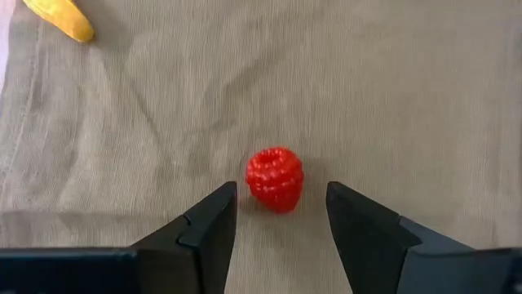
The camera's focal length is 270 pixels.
the red raspberry breadth (centimeters) ... 2
est. distance the red raspberry seen at column 274, row 177 to the tan cloth seen at column 391, row 97 (centimeters) ... 7
